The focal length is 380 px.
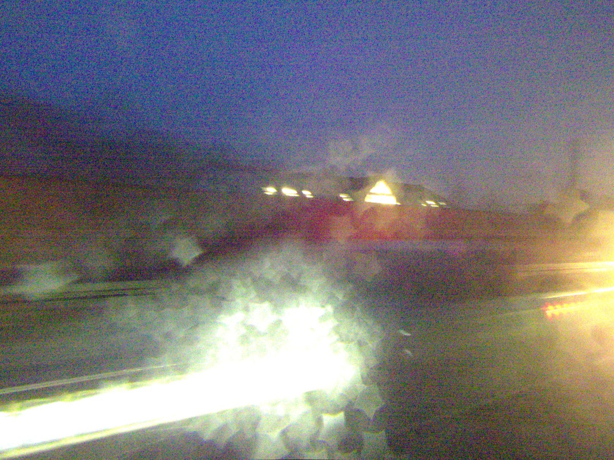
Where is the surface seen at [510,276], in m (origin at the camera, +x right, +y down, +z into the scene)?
(1.83, 0.40, 3.42)

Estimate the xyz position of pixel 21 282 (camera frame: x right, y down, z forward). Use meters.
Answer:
(-4.02, 0.72, 5.26)

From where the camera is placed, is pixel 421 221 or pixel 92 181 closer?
pixel 92 181

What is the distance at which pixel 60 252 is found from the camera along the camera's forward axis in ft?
18.2

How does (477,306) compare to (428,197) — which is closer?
(477,306)

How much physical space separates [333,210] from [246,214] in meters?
1.99

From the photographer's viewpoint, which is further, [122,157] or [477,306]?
[122,157]

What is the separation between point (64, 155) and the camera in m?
5.47

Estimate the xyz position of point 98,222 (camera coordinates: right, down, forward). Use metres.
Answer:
(-3.22, -0.12, 5.80)

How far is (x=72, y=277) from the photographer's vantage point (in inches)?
221

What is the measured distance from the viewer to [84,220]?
18.6 ft

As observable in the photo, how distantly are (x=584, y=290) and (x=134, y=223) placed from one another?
6.03 metres

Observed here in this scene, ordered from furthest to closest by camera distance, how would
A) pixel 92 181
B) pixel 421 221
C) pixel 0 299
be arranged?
pixel 421 221 > pixel 92 181 > pixel 0 299

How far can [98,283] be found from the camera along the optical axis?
488cm

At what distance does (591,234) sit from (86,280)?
14712mm

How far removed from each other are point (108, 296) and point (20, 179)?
2116mm

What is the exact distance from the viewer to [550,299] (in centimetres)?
341

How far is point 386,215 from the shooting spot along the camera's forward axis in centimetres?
882

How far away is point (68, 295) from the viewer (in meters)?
4.76

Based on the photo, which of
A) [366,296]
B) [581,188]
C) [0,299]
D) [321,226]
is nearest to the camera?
[366,296]

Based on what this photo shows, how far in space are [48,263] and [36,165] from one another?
1362 millimetres

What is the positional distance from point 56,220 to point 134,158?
1422 mm

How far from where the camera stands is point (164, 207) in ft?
20.5
